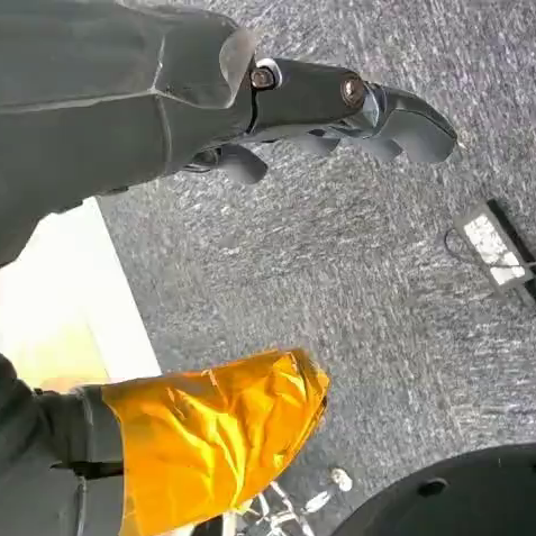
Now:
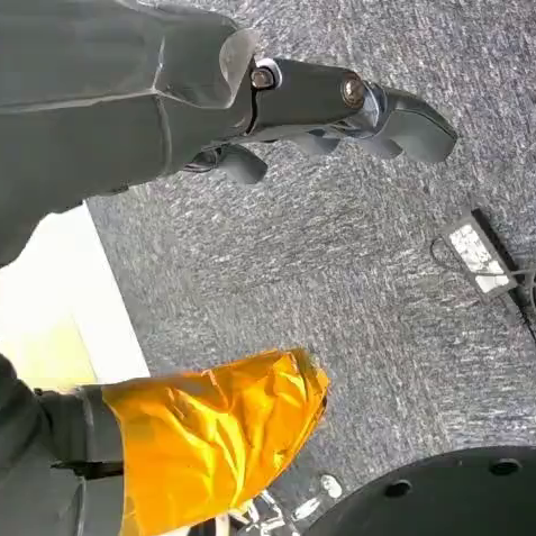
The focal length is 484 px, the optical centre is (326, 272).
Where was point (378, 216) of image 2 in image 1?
[390, 207]
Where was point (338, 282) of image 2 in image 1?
[349, 275]
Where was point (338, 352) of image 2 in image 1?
[349, 345]
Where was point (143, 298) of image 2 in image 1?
[152, 291]
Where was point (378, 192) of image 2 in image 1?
[390, 183]
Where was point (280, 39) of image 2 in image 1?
[290, 28]
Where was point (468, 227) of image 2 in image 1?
[482, 218]
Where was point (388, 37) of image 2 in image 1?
[401, 24]
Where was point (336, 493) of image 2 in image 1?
[347, 487]
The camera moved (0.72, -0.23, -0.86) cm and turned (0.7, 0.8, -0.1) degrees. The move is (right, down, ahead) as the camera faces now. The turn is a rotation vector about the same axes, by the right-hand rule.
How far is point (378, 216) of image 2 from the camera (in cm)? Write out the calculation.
Match in image 1: (390, 207)
Lens distortion: small
Corrected for the turn = (390, 207) rotated by (-0.7, -0.8, 0.1) degrees = (383, 213)
Disparity in x = 383 - 378 = 5 px, too small to triangulate
Estimated depth ≈ 70.7 cm
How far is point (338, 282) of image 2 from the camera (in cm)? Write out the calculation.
Match in image 1: (349, 275)
Lens distortion: small
Corrected for the turn = (349, 275) rotated by (-0.7, -0.8, 0.1) degrees = (342, 281)
Disparity in x = 342 - 338 = 4 px, too small to triangulate
Estimated depth ≈ 78.5 cm
